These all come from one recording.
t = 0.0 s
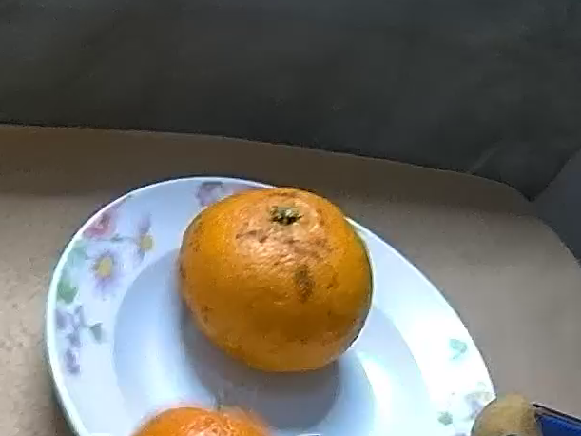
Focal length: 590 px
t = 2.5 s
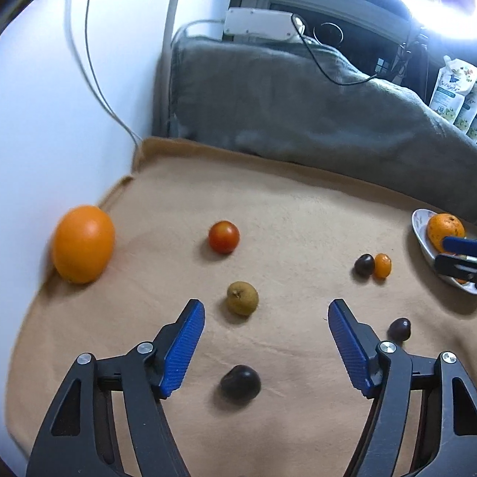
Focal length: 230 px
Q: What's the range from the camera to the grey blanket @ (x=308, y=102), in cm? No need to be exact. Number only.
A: 27
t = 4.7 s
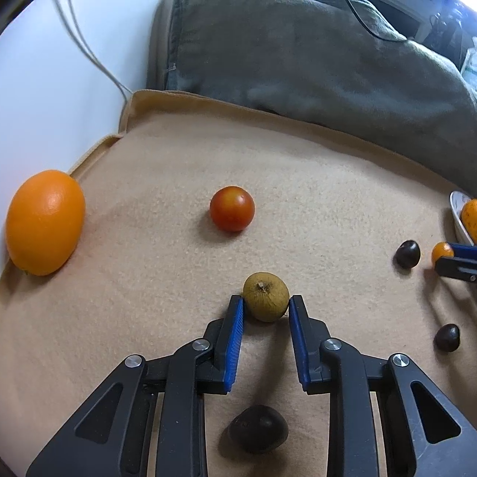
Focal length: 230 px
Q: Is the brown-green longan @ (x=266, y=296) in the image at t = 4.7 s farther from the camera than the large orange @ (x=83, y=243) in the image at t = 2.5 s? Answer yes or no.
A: No.
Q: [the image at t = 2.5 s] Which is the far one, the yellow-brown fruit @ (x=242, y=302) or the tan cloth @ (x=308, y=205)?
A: tan cloth
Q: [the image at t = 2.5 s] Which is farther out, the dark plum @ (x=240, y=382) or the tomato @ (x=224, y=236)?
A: tomato
